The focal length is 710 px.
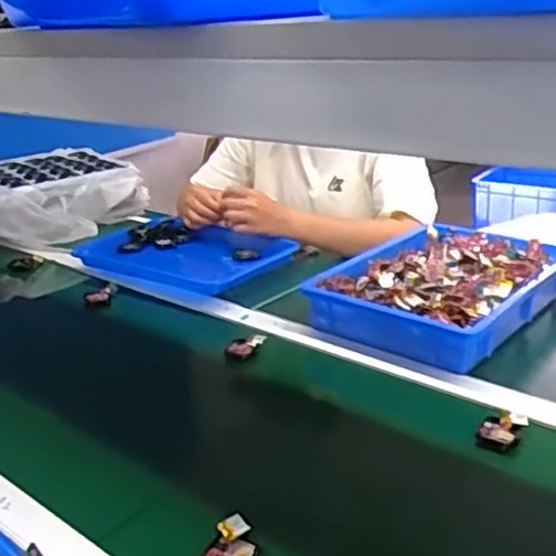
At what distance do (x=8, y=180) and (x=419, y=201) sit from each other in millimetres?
764

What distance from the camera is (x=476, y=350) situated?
805mm

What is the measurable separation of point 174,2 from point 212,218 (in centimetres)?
89.4

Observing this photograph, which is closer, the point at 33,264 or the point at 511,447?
the point at 511,447

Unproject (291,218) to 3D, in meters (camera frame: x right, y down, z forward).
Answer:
(0.022, -0.097, 1.145)

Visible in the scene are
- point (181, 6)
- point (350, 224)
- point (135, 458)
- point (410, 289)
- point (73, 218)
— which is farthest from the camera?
point (135, 458)

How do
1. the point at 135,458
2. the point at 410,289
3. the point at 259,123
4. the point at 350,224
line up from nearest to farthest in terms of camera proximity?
the point at 259,123 → the point at 410,289 → the point at 350,224 → the point at 135,458

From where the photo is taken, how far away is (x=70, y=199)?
1308mm

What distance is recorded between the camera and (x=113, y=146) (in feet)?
7.62

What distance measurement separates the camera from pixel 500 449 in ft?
2.30

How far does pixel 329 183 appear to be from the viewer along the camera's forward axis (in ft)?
4.18

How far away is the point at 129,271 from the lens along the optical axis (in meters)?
1.19

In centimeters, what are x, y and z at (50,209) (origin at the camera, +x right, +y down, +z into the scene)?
(-42.3, -12.8, 127.4)

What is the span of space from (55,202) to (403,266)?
2.243 ft

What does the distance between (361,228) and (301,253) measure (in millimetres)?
109

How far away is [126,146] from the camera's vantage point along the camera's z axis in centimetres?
241.7

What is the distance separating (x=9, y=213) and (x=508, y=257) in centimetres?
85.2

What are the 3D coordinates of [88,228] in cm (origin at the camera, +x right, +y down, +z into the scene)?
(-36.4, -9.5, 132.9)

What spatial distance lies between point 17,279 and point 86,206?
0.658 feet

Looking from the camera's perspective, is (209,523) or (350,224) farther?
(350,224)

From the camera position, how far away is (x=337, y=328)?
898 mm

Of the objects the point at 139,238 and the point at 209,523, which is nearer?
the point at 209,523

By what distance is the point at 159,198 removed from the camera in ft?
9.11
